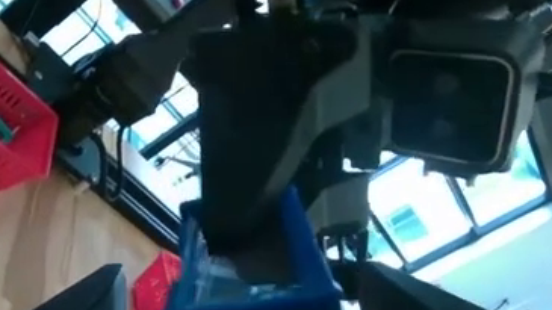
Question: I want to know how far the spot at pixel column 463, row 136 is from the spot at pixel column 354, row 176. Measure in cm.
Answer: It's about 4.5 cm.

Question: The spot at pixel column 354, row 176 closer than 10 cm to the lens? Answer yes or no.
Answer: no

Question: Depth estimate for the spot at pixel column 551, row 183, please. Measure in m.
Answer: Depth: 4.171 m.

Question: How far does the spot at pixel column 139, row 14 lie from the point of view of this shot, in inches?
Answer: That's 31.0 in.

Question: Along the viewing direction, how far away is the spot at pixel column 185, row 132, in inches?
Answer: I'd estimate 115.8 in.

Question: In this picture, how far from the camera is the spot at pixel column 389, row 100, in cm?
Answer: Maybe 20.8 cm.

